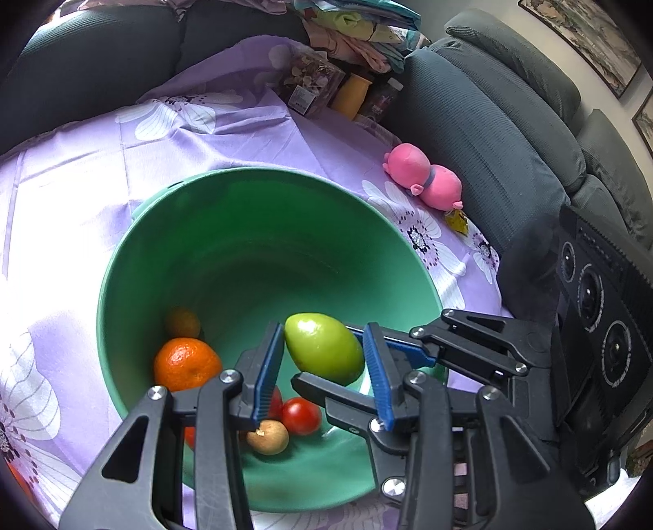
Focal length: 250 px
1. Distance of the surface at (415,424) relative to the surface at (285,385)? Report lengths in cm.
About 12.4 cm, straight-line.
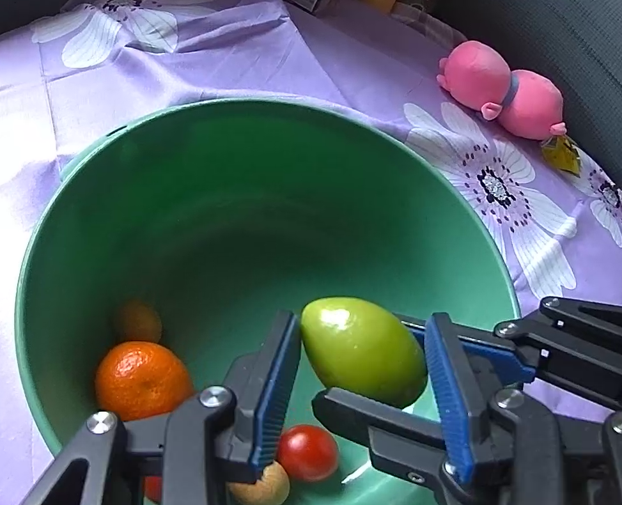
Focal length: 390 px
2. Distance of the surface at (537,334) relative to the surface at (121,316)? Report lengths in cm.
About 17.6 cm, straight-line.
